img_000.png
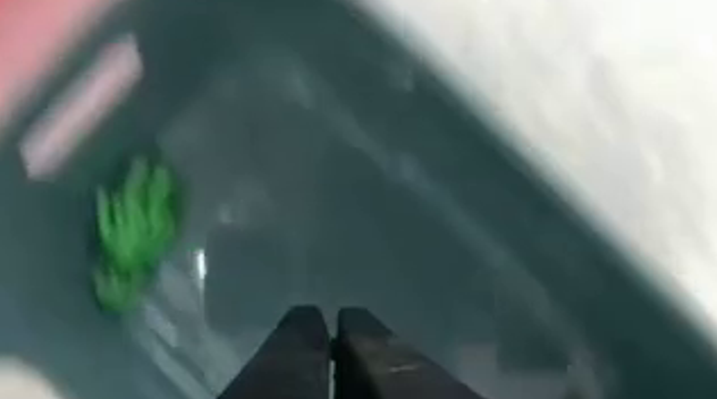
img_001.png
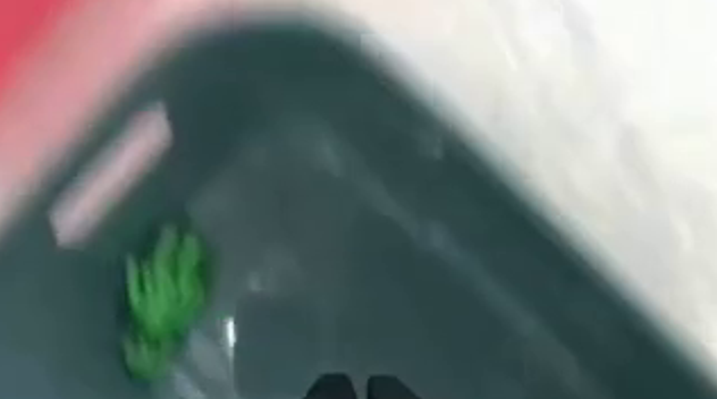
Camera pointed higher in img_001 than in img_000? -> yes
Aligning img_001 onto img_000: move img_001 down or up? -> up
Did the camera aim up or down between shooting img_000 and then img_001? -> up
